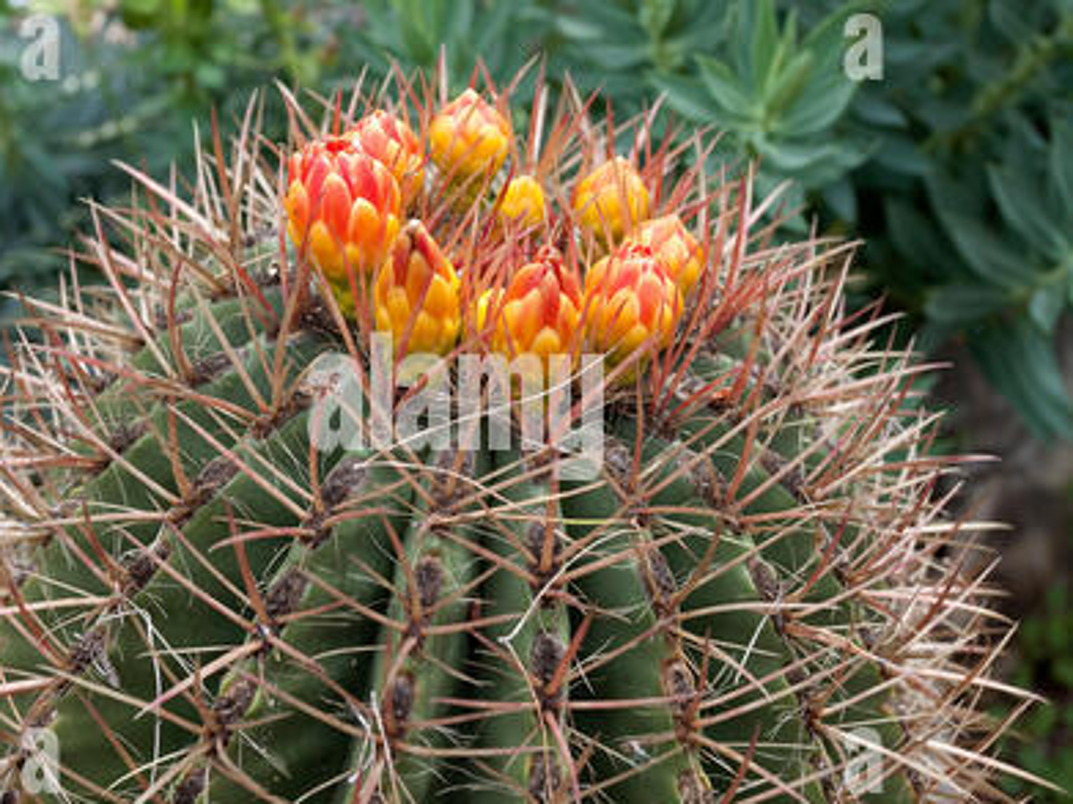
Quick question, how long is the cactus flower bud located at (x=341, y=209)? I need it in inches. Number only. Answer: 1.6
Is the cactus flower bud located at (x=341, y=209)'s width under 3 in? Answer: Yes
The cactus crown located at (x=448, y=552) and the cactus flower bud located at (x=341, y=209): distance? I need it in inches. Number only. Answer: 3.4
